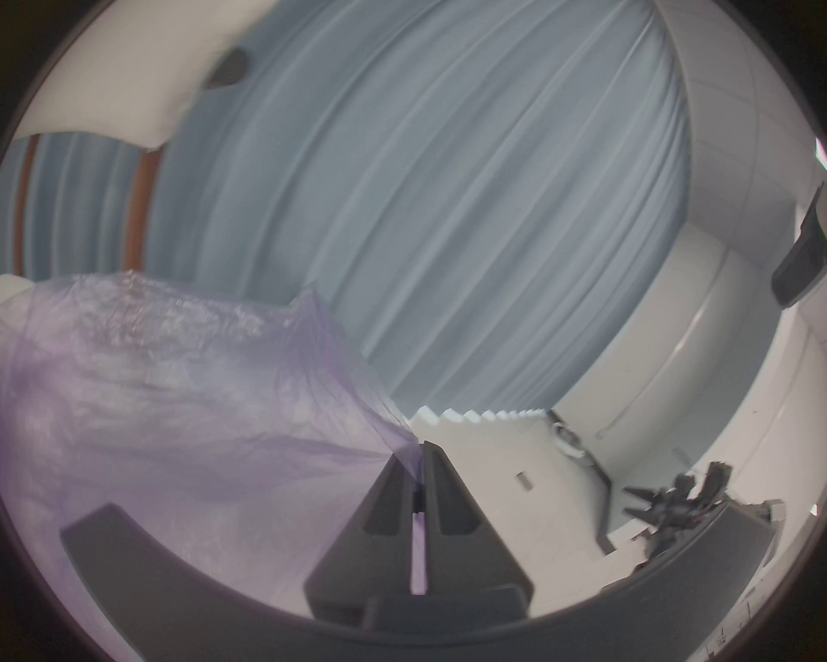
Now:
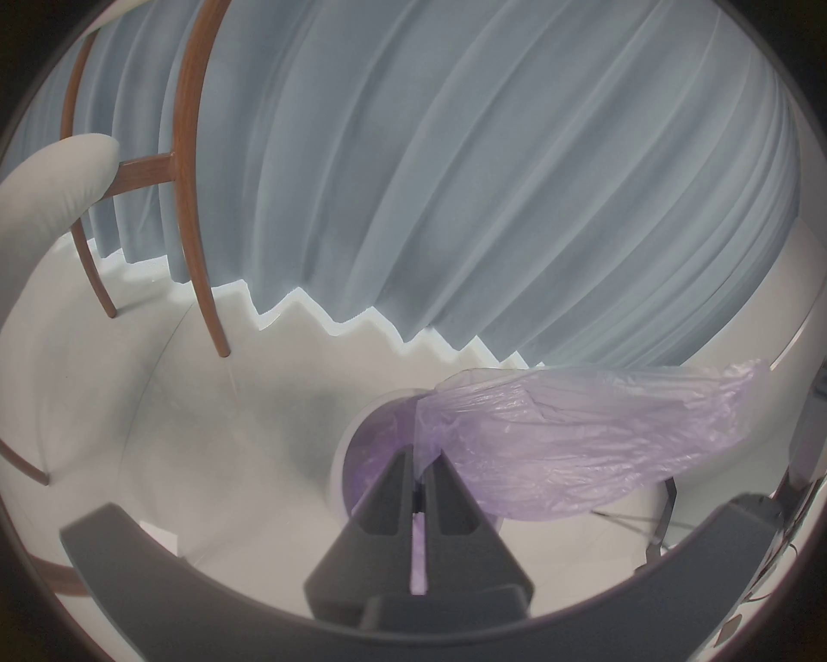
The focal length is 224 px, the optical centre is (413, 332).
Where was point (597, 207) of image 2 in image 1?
[460, 299]
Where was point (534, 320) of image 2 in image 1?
[429, 383]
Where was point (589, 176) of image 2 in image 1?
[452, 276]
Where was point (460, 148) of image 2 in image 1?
[347, 270]
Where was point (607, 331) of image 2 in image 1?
[497, 375]
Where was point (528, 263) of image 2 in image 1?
[411, 347]
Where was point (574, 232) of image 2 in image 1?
[443, 320]
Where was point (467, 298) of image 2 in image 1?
[368, 377]
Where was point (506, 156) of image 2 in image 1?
[381, 277]
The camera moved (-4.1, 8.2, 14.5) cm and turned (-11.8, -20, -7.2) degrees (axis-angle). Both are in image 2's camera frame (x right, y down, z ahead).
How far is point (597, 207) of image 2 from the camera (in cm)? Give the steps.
In image 1: (460, 299)
Lens distortion: too large to triangulate
Estimated depth ~ 33.8 cm
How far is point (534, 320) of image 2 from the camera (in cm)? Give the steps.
In image 1: (429, 383)
Lens distortion: too large to triangulate
Estimated depth ~ 63.4 cm
